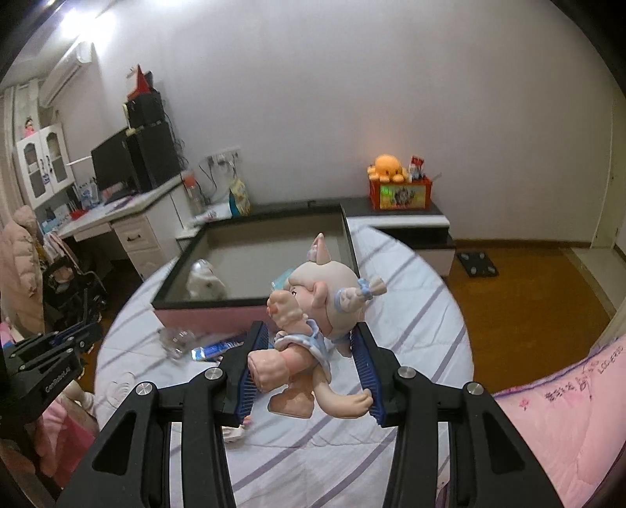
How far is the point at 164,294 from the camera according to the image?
1.012ft

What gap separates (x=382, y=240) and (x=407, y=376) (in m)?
0.370

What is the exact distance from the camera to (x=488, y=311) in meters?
1.025

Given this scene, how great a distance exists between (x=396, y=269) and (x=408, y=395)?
1.004 feet

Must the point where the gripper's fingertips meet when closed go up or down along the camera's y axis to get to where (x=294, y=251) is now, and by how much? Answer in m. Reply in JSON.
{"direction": "up", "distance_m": 0.066}

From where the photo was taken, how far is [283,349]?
3.74 inches

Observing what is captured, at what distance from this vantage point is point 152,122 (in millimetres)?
963

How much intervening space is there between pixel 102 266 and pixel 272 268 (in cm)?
252.3

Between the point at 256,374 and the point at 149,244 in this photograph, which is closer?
the point at 256,374

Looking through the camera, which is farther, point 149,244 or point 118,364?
point 149,244

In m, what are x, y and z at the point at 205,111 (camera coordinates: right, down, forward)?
(-0.601, -0.926, 1.111)

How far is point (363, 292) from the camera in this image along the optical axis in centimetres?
10.2

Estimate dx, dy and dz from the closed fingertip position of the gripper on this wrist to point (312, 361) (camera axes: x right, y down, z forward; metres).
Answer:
(0.001, 0.002, -0.036)

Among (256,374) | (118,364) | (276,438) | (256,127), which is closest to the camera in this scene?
(256,374)

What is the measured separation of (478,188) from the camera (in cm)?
123.0

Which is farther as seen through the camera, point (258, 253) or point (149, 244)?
point (149, 244)

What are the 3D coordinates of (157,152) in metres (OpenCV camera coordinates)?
(-0.849, -0.653, 1.050)

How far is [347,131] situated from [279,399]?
1356 mm

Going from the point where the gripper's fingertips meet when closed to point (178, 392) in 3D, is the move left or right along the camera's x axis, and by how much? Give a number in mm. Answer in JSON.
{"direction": "left", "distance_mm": 46}

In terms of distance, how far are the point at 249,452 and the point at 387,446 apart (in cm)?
12.6

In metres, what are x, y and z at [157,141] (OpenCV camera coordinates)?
(-0.856, -0.722, 1.032)

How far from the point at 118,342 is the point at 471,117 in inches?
69.22

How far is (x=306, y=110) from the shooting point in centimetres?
110.0

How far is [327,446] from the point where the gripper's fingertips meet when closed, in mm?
130

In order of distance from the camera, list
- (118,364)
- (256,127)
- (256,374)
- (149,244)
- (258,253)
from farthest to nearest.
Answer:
(256,127) > (149,244) > (258,253) > (118,364) > (256,374)

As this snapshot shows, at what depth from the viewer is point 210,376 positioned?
7.3 centimetres

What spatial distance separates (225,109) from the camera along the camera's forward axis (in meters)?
1.106
